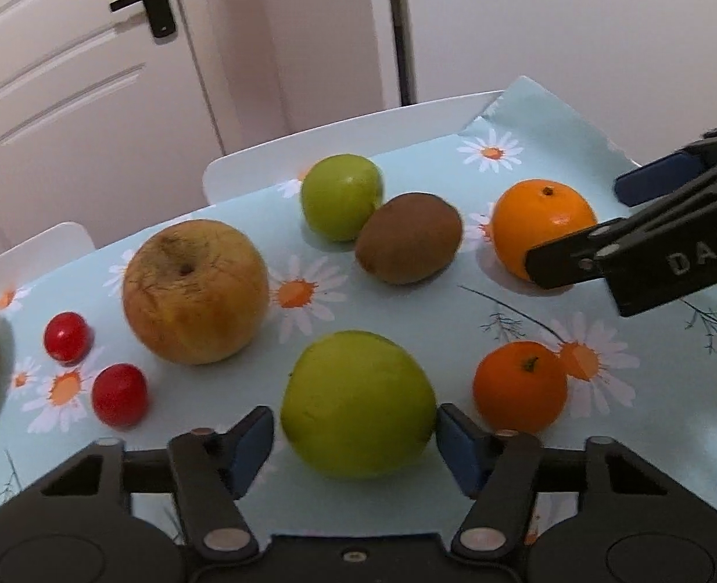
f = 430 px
Check whether the distance from the camera to the table at (708, 409) is below 4.5 inches. Reply YES or NO. NO.
I'd like the distance from the camera to point (544, 50). Around 16.2 inches.
I need to know which of point (558, 290) and point (499, 557) is farther from the camera. Point (558, 290).
Nearer to camera: point (271, 229), or point (172, 292)? Point (172, 292).
Between point (192, 150) and point (416, 110), which is further from where the shot was taken? Point (192, 150).
How far is the table at (708, 409) located from point (192, 150)? Around 49.3 inches.
